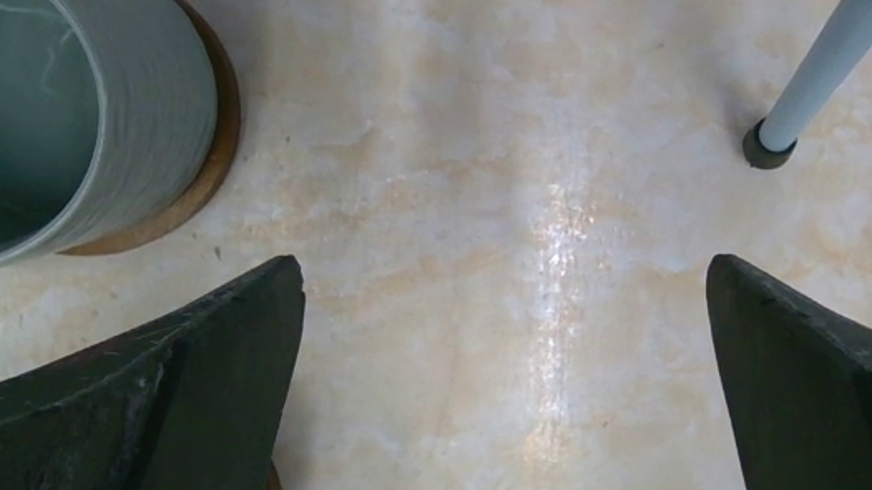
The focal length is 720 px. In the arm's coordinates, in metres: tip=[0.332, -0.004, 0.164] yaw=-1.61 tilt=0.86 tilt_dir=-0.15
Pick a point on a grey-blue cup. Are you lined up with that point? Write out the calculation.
Grey-blue cup: at (17, 82)
Spot straight below the gripper: (467, 216)
Offset right in the image ~ -0.165 m
Offset up in the image ~ 0.052 m
Image right, in the arm's axes = (cos(yaw), sin(yaw)) = (cos(-1.61), sin(-1.61)) = (-0.039, -0.999)
Image up, in the arm's axes = (-sin(yaw), cos(yaw)) = (0.999, -0.039)
Move = offset right * image right + offset up * image up = -0.165 * (-0.039, -0.999) + 0.052 * (0.999, -0.039) = (0.058, 0.163) m
New position = tip + move = (0.332, -0.004) + (0.058, 0.163) = (0.390, 0.159) m
Length of the move = sqrt(0.058**2 + 0.163**2) = 0.173 m
Lined up (within 0.02 m)? 0.173 >= 0.02, so no
